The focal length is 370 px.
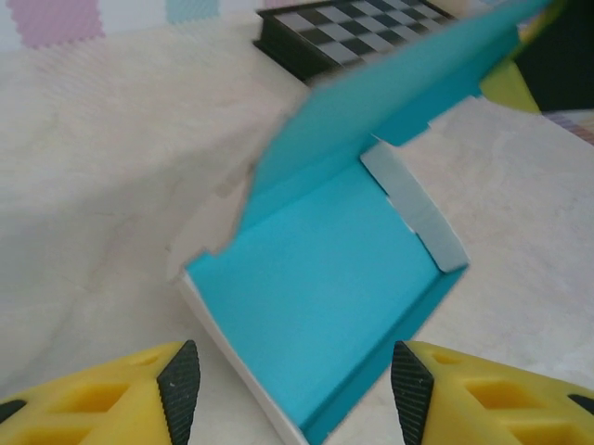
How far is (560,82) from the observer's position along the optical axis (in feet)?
0.617

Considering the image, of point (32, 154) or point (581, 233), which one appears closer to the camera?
point (32, 154)

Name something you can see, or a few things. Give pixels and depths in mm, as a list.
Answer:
- paper box (325, 269): 262 mm

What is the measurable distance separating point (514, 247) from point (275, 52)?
374 mm

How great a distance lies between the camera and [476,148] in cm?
45.7

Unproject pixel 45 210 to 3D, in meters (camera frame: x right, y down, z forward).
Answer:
(-0.190, -0.010, 0.278)

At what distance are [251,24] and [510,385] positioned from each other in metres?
0.587

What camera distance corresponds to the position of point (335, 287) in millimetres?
261

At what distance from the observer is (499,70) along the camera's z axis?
8.13 inches

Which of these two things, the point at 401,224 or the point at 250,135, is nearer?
the point at 401,224

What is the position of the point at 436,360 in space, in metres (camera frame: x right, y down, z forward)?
(0.031, 0.029, 0.077)

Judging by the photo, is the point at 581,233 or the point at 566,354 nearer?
the point at 566,354

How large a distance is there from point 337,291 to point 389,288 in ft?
0.154

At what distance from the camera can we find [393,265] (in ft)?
0.948

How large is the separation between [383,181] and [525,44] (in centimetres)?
13.8

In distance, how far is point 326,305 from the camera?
25.2 cm

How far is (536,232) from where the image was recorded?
381mm

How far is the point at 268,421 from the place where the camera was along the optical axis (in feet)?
0.721
